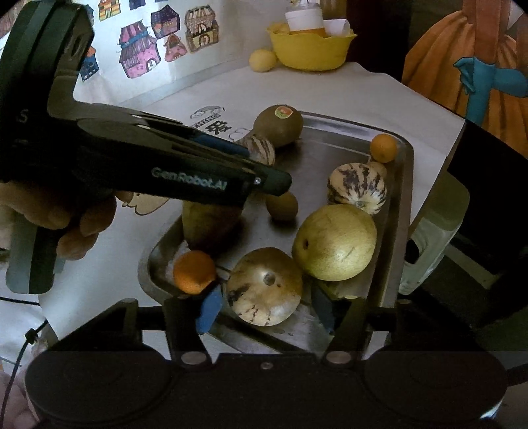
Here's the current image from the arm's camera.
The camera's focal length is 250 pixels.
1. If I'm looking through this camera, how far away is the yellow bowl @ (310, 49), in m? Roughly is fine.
0.40 m
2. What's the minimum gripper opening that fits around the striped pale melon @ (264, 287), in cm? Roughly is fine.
5 cm
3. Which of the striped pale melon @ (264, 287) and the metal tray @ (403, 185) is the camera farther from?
the metal tray
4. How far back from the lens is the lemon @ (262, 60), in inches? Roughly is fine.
18 in
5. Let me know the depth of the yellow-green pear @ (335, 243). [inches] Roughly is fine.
6 in
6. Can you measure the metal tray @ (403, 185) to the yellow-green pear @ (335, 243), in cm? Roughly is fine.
13 cm
